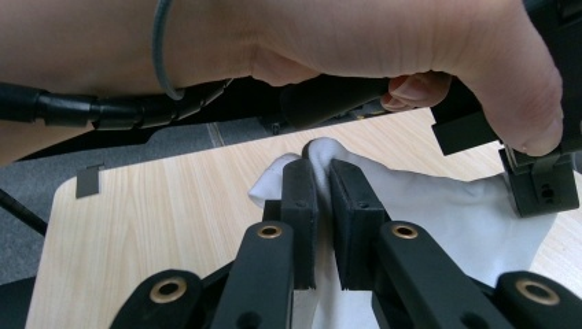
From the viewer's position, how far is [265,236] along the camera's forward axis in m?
0.07

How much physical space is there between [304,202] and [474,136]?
0.10m

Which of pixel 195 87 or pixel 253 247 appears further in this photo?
pixel 195 87

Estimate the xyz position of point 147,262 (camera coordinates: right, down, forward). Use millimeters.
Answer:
(-121, 83, 252)

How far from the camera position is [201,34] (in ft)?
0.29

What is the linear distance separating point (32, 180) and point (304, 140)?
1.33 m

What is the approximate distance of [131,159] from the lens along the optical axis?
119.8cm

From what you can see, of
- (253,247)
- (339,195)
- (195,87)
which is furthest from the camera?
(195,87)

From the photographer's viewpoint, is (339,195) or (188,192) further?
(188,192)

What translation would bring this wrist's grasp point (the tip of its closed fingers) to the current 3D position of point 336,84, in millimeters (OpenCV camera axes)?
(12, -42, 20)

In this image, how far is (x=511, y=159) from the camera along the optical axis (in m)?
0.14

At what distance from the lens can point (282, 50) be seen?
92mm

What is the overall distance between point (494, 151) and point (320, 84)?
38.7 centimetres

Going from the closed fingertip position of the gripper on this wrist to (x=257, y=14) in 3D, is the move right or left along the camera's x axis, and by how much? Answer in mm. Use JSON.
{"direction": "left", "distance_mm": 18}

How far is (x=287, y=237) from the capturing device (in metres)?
0.07

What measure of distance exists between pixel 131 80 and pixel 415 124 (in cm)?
43.3

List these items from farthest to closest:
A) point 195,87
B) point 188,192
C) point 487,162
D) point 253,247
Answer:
1. point 487,162
2. point 188,192
3. point 195,87
4. point 253,247

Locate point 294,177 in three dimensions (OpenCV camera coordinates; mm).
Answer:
(1, 4, 92)

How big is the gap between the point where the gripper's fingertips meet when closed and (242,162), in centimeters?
25.5

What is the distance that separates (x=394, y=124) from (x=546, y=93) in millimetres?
377

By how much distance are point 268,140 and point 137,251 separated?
203 mm

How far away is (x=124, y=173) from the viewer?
0.33m

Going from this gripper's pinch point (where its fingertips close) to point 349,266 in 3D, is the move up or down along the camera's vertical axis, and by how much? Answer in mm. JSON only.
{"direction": "down", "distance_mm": 21}

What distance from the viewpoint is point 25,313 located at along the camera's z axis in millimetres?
233

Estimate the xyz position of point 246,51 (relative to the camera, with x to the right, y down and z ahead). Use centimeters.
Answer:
(-1.4, -3.7, 9.7)

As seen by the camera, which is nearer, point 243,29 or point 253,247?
point 253,247

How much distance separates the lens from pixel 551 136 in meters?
0.10
